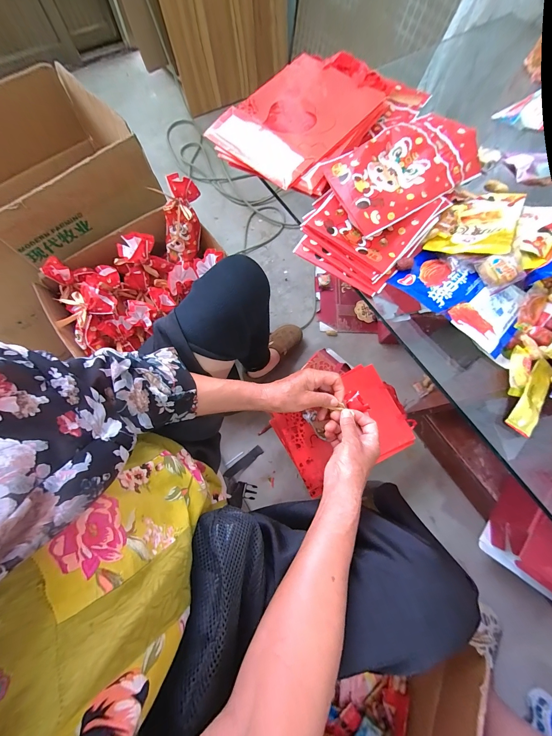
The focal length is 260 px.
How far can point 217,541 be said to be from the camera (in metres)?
0.32

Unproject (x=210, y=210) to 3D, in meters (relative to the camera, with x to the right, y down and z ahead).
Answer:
(-0.260, -0.626, 1.049)

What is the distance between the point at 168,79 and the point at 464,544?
6.760ft

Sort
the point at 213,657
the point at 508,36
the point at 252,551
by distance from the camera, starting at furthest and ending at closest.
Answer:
the point at 508,36, the point at 252,551, the point at 213,657

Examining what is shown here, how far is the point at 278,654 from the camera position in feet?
0.74

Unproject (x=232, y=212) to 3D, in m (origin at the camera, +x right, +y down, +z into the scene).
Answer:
(-0.172, -0.615, 1.041)

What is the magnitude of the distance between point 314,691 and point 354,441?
9.27 inches

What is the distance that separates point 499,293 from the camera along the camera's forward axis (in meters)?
0.37

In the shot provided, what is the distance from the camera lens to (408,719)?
523 millimetres

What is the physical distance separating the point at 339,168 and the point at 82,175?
525 mm

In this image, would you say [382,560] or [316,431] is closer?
[382,560]

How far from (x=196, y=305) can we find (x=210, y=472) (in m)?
0.26

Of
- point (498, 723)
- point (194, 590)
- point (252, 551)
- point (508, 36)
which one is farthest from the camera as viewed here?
point (508, 36)

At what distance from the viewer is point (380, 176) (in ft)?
1.32

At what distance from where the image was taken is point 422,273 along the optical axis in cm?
39.5

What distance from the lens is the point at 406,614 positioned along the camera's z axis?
0.26 meters

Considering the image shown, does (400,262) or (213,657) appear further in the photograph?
(400,262)

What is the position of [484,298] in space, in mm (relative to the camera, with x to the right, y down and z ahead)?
(287, -96, 363)

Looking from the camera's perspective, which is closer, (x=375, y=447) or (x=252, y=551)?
(x=252, y=551)

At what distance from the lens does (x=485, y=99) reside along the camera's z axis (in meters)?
0.75

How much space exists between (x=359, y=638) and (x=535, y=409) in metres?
0.34

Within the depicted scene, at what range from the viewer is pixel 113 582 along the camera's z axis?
0.21m

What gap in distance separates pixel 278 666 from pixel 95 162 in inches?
33.07
